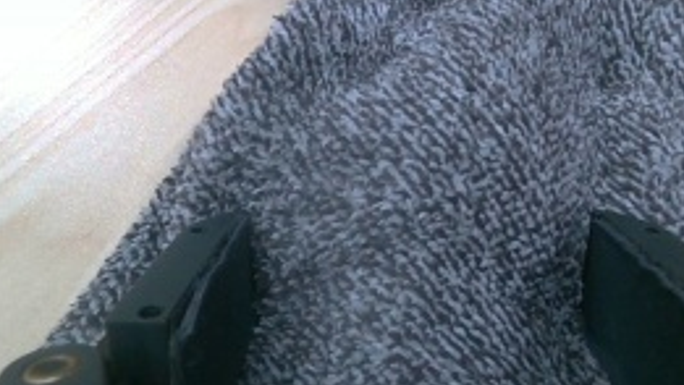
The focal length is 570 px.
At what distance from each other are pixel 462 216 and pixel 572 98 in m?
0.04

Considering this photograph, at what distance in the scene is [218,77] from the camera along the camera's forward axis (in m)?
0.15

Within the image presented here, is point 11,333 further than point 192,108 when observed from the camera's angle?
No

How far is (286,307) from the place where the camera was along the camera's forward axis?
90mm

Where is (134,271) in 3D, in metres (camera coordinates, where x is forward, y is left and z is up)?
(0.096, 0.034, -0.013)

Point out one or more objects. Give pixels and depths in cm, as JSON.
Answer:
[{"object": "cloth", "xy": [465, 100], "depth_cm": 10.1}]

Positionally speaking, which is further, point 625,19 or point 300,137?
point 625,19

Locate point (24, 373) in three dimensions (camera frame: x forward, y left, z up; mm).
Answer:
(62, 35, -20)

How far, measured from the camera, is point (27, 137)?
0.448 feet

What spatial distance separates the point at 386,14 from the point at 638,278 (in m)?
0.08

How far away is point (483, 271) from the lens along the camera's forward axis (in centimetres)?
8.8

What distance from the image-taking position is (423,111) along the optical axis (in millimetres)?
101

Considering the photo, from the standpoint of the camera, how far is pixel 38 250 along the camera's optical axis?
12.1 centimetres

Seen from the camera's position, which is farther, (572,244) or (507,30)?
(507,30)

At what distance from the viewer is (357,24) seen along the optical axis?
126mm

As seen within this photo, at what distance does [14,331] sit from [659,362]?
113 millimetres

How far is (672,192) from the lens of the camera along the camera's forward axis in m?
0.10
